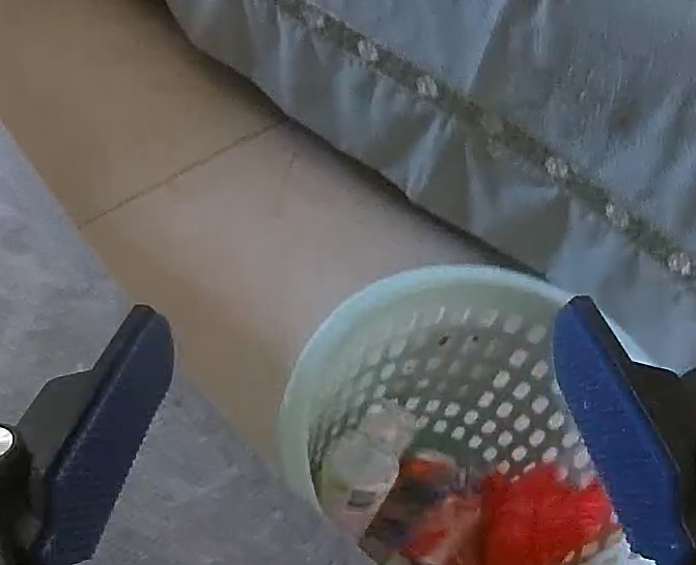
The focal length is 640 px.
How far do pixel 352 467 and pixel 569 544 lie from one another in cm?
16.9

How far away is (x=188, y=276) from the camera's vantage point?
68.3 cm

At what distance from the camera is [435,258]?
773 mm

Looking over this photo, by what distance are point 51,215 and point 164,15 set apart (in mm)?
857

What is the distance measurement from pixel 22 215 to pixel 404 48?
528 millimetres

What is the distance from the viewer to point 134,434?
0.330 feet

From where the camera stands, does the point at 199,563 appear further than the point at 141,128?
No

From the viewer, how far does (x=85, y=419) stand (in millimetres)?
86

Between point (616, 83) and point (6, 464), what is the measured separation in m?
0.58

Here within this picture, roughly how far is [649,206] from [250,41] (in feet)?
1.76

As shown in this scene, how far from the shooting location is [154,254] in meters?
0.69

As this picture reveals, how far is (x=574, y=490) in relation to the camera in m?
0.43

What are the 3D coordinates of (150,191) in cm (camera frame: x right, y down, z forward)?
(-23.7, -10.3, 73.5)

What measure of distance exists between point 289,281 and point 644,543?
64.1cm

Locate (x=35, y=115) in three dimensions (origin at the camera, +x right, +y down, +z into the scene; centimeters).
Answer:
(-42.1, -20.6, 76.1)

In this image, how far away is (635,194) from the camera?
0.58m

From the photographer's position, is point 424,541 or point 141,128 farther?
point 141,128

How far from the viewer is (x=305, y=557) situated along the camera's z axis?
0.561 feet

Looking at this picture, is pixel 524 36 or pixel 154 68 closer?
pixel 524 36

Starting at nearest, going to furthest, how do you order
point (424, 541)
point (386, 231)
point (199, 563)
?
point (199, 563)
point (424, 541)
point (386, 231)

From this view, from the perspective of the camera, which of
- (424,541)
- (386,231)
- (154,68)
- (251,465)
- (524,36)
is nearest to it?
(251,465)

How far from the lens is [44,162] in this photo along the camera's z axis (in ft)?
2.36

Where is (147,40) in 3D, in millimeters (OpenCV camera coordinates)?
(-315, -363, 901)
